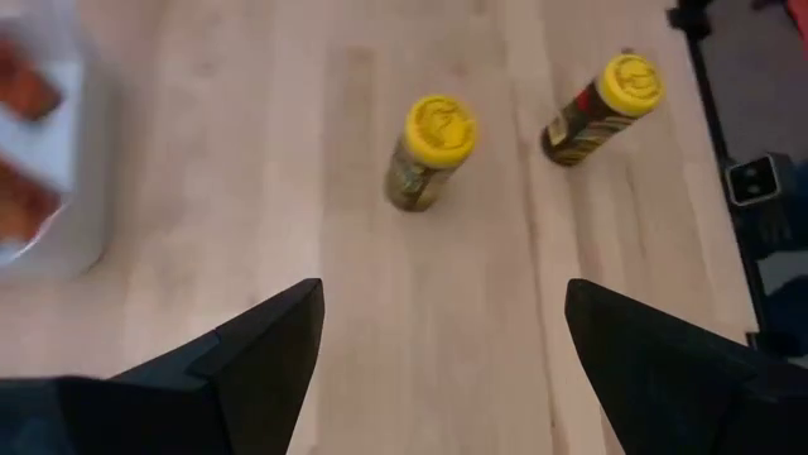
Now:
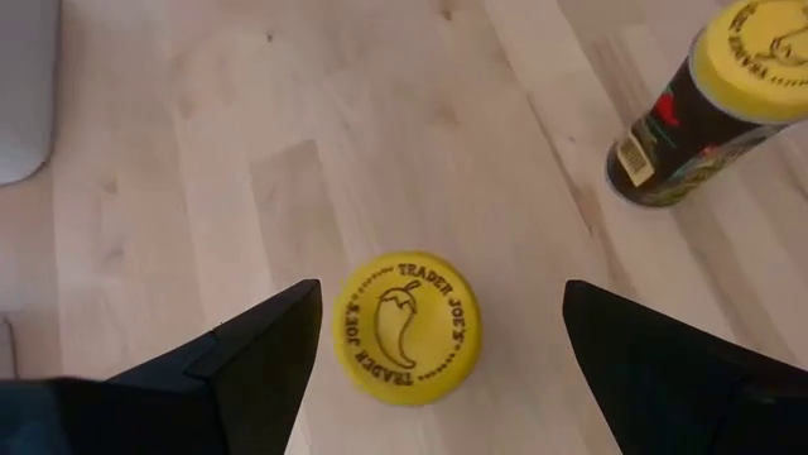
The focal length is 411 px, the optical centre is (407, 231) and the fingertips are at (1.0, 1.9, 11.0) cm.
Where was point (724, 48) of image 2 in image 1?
[612, 73]
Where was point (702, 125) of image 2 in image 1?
[594, 110]
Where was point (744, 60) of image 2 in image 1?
[618, 80]
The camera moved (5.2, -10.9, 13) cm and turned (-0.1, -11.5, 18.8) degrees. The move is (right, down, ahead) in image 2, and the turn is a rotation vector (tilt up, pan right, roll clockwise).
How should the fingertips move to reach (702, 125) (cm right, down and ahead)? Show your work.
Match in image 1: (594, 110)
Lens distortion: small
Corrected for the turn = (594, 110) rotated by (0.1, 11.5, -18.8) degrees = (646, 22)
Disparity in y = 22 - 125 = -103 px
Pixels from centre = 22 - 231 = -209 px
Depth = (focal length * move down - pixels from centre * move ahead) / disparity = (411 * (-10.9) - (-209) * 13) / (-103) = (-4479.9 - (-2717)) / (-103) = -1762.9 / (-103) = 17.1 cm
Right of the camera: about 12.5 cm
Down from the camera: about -4.5 cm
From the fingertips = (right, down, depth) - fingertips = (12.5, -4.5, 17.1) - (1.0, 1.9, 11.0) = (11.5, -6.4, 6.1) cm
Between the fingers? no
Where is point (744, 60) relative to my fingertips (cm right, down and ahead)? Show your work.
Match in image 1: (618, 80)
Lens distortion: small
Corrected for the turn = (618, 80) rotated by (0.1, 11.5, -18.8) degrees = (662, -21)
Disparity in x = 662 - 744 = -82 px
Pixels from centre = 662 - 407 = 255 px
Depth = (focal length * move right - pixels from centre * move ahead) / disparity = (411 * 5.2 - 255 * 13) / (-82) = (2137.2 - 3315) / (-82) = -1177.8 / (-82) = 14.4 cm
Right of the camera: about 12.0 cm
Down from the camera: about -6.1 cm
From the fingertips = (right, down, depth) - fingertips = (12.0, -6.1, 14.4) - (1.0, 1.9, 11.0) = (11.0, -8.0, 3.4) cm
Between the fingers? no
